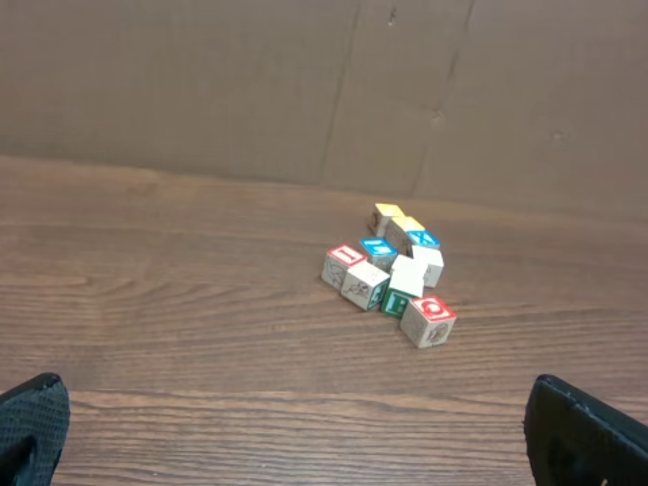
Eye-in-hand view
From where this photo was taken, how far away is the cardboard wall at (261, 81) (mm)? ~557 mm.
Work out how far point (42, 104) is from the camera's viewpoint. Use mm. ~525 mm.
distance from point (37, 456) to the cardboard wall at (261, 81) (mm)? ~541 mm.
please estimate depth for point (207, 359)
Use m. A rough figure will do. ~0.31 m.
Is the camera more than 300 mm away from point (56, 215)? Yes.
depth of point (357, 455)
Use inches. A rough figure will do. ~11 in.
